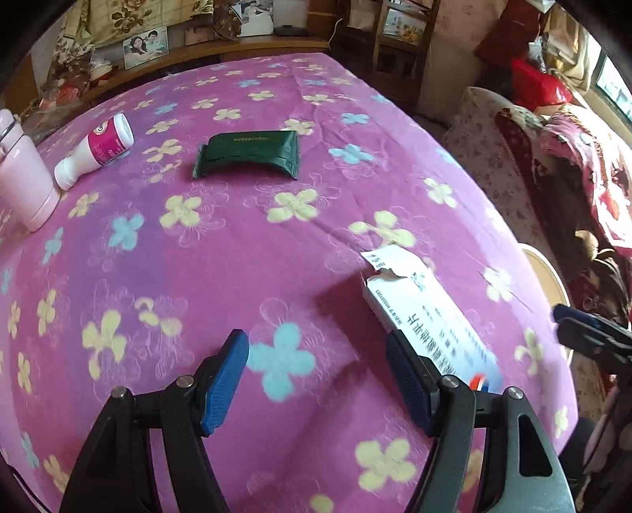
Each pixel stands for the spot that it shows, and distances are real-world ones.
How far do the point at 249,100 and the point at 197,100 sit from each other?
88 millimetres

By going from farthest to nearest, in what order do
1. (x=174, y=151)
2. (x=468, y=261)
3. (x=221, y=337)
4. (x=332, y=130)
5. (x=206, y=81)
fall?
(x=206, y=81), (x=332, y=130), (x=174, y=151), (x=468, y=261), (x=221, y=337)

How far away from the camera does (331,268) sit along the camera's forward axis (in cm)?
15.5

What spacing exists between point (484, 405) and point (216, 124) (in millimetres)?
326

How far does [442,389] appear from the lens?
0.069 metres

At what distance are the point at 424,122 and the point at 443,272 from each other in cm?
155.0

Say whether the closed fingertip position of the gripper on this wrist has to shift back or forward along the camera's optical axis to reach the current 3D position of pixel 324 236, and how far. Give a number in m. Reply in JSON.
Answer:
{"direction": "forward", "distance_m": 0.035}

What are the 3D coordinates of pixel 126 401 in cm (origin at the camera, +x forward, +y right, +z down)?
(5.7, -6.7, 4.6)

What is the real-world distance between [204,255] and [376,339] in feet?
0.397

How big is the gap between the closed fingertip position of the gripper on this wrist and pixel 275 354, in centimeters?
2.4

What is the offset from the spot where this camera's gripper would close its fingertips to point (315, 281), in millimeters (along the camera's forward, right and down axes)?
(19, 0, -28)

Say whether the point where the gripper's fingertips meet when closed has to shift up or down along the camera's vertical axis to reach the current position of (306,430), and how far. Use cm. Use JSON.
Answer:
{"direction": "down", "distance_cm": 4.9}

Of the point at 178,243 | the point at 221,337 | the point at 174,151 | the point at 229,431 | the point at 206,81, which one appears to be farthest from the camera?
the point at 206,81

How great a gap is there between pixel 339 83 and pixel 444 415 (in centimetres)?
46.5

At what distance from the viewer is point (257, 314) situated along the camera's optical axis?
0.135 meters

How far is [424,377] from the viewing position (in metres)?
0.076

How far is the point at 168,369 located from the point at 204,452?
0.085 m

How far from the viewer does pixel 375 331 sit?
13.9 centimetres

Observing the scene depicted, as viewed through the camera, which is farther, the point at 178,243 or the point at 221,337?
the point at 178,243

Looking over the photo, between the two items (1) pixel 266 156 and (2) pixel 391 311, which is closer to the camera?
(2) pixel 391 311

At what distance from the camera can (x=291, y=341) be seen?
0.130 metres

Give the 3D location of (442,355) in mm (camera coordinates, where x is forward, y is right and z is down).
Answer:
(116, 71, 47)

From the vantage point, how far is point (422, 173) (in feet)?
0.727

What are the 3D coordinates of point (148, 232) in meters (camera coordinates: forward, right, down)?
(0.151, -0.127, -0.029)

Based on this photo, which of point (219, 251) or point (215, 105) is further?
point (215, 105)

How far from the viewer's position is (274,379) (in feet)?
0.392

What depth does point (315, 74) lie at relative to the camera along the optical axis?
0.350 meters
